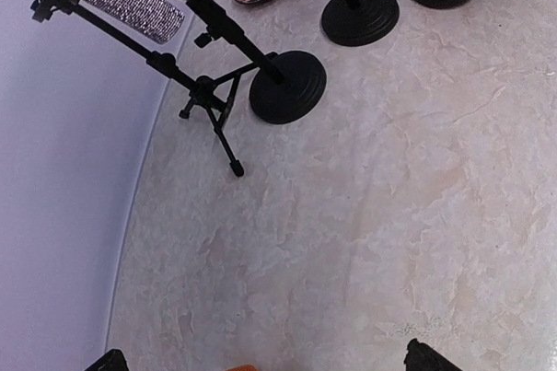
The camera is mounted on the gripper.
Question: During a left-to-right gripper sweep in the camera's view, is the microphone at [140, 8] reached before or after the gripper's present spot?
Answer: Before.

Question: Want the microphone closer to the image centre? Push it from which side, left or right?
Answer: Left.

